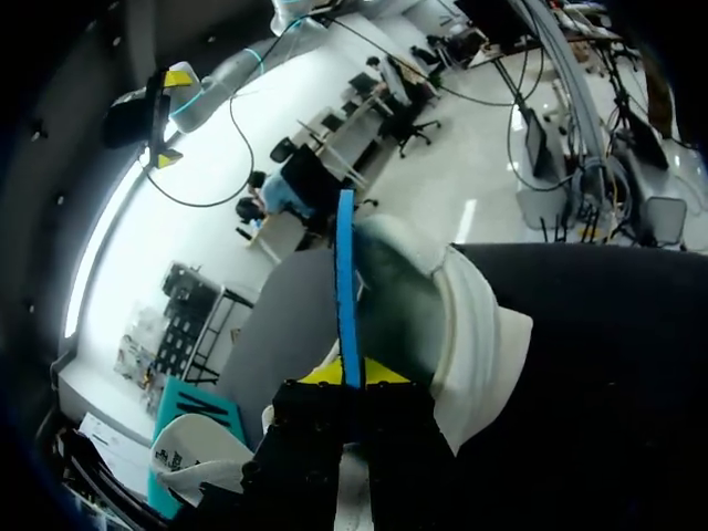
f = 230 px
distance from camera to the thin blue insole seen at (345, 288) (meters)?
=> Approx. 0.091 m
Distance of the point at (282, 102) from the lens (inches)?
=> Approx. 105.2 in
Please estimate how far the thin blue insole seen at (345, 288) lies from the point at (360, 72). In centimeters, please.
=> Approx. 497.0 cm
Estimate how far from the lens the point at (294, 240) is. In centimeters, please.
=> Approx. 297.8 cm
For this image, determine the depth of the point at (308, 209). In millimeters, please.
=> Approx. 2084 mm
